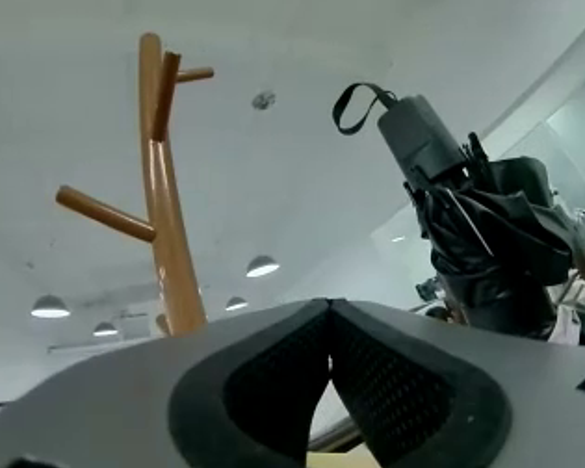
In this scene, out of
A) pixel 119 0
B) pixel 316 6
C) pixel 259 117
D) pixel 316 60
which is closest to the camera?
pixel 119 0

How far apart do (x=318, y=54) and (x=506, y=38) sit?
69.91 inches

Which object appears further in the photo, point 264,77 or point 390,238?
point 390,238

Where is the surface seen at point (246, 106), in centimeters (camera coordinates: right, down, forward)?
(-52.9, -134.4, 279.8)

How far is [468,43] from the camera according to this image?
1.837 metres

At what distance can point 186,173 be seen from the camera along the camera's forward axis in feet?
11.518

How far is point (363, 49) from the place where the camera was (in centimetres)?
240.9

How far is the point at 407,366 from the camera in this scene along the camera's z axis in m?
0.072

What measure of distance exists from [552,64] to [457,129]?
101.9 centimetres

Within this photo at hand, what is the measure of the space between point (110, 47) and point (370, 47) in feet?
8.143

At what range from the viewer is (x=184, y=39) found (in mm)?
1914

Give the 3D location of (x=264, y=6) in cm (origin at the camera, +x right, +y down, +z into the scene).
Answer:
(-28.0, -181.1, 179.3)

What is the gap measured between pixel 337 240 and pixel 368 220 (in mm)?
979

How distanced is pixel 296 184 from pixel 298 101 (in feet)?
5.626

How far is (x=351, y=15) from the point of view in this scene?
2.020 m

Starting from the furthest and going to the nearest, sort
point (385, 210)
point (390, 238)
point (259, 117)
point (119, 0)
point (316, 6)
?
point (390, 238)
point (385, 210)
point (259, 117)
point (316, 6)
point (119, 0)

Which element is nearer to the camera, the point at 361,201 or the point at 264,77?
the point at 264,77

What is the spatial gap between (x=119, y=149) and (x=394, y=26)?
10.795ft

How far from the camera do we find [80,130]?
2448mm

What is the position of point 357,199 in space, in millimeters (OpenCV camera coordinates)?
(899, -460, 3813)

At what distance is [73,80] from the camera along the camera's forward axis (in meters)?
1.929

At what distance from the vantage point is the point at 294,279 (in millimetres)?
6414

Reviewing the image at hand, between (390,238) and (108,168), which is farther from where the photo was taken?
(390,238)
